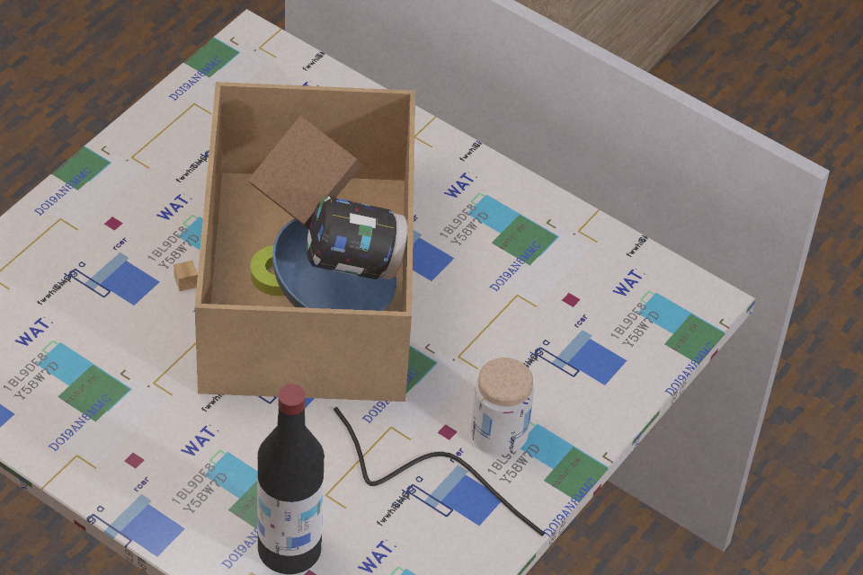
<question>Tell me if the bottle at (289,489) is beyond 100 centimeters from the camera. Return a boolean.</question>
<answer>true</answer>
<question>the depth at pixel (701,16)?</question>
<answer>roughly 450 centimeters</answer>
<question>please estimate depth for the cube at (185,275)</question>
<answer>roughly 308 centimeters</answer>
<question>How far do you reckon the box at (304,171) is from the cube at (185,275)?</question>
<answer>roughly 22 centimeters</answer>
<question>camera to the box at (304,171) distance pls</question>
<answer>roughly 301 centimeters</answer>
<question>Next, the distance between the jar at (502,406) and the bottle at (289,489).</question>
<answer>roughly 32 centimeters</answer>
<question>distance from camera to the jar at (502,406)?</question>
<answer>roughly 288 centimeters</answer>
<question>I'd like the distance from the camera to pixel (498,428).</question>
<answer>roughly 290 centimeters</answer>
